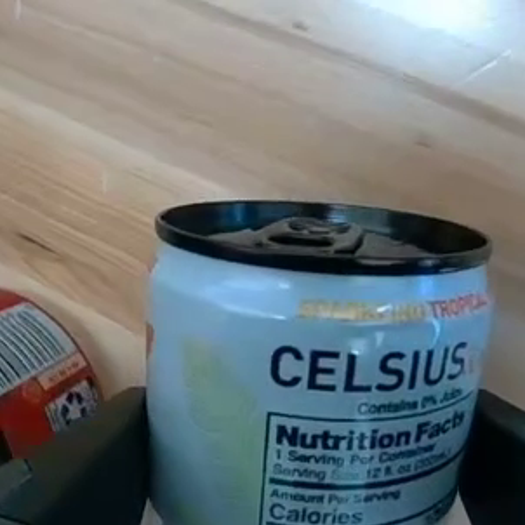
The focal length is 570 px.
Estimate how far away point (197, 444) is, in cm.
8.3
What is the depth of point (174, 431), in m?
0.086
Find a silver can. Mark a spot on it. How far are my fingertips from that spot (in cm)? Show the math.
Where the fingertips would meet: at (301, 412), depth ≈ 10.9 cm
Silver can: at (315, 433), depth ≈ 7.6 cm
Ahead = object depth - fingertip depth = 7.6 - 10.9 = -3.3 cm
Right of the fingertips ≈ -0.1 cm
Down from the fingertips ≈ -0.3 cm
Straight-line distance = sqrt(ahead^2 + right^2 + down^2) = sqrt((-3.3)^2 + (-0.1)^2 + (-0.3)^2) = 3.3 cm
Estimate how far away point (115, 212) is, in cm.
11.7
